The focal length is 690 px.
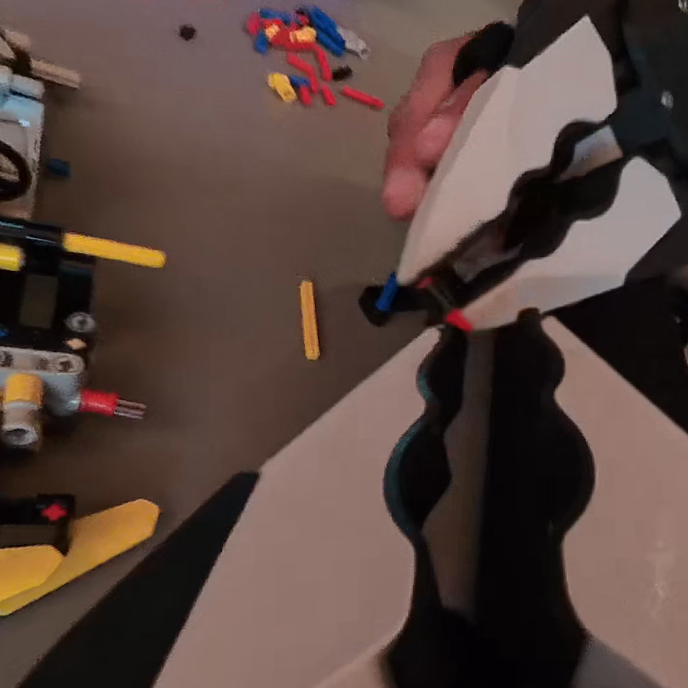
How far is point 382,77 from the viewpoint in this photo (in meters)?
0.45

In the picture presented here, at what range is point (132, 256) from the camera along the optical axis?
0.674 ft

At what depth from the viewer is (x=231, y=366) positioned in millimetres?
241

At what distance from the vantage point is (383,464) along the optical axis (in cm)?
9.7

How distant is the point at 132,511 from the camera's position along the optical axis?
7.28 inches

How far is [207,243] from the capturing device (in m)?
0.28

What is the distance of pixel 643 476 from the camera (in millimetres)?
87
